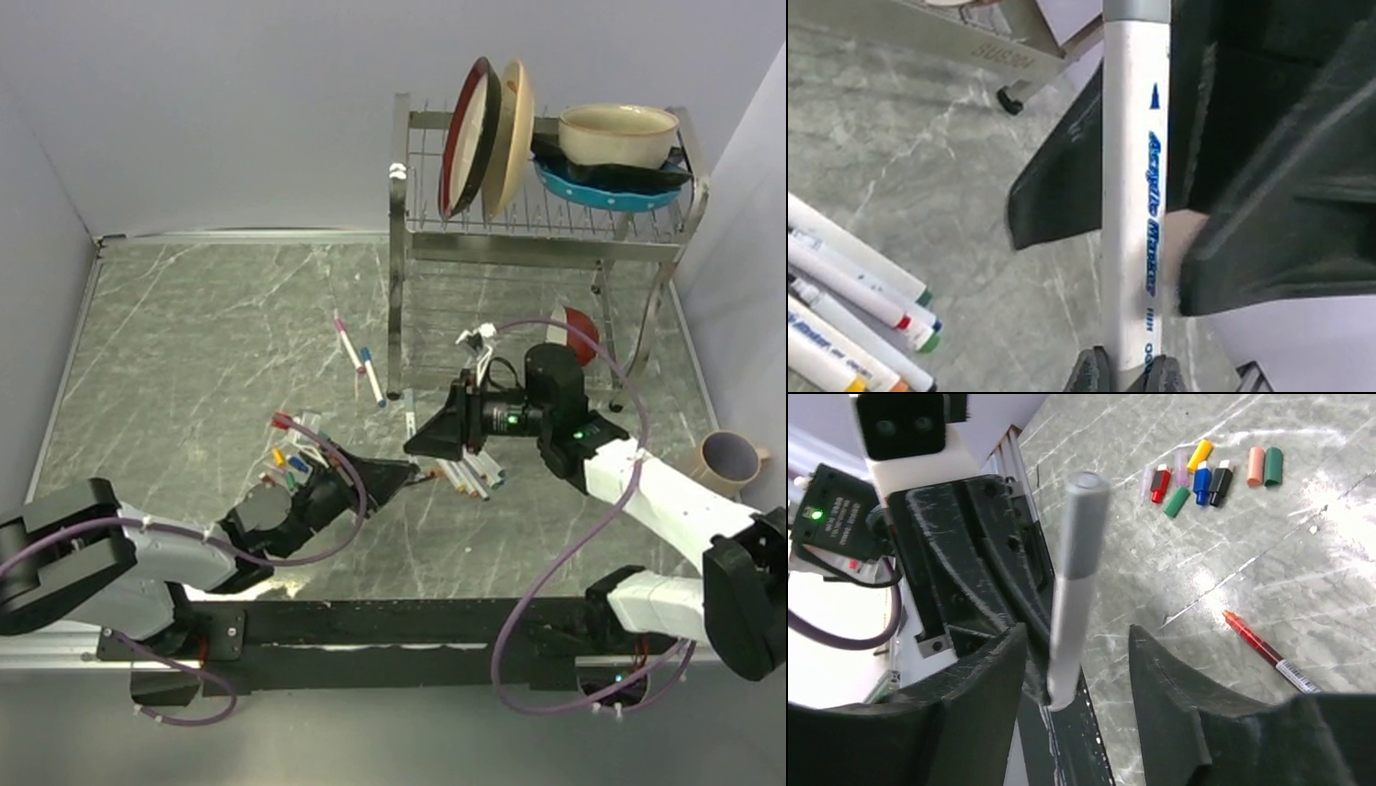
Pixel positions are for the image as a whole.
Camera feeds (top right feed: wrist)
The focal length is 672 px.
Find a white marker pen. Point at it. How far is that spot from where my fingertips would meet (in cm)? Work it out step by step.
Where the fingertips would meet: at (1138, 370), depth: about 14.9 cm
White marker pen: at (1129, 182), depth: about 12.6 cm
Forward = object depth - fingertip depth = 12.6 - 14.9 = -2.3 cm
Right of the fingertips: about -0.1 cm
Down from the fingertips: about -3.8 cm
Distance = sqrt(forward^2 + right^2 + down^2) = sqrt((-2.3)^2 + (-0.1)^2 + (-3.8)^2) = 4.4 cm
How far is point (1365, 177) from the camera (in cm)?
15.6
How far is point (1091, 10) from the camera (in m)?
0.69
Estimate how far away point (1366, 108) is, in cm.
14.1
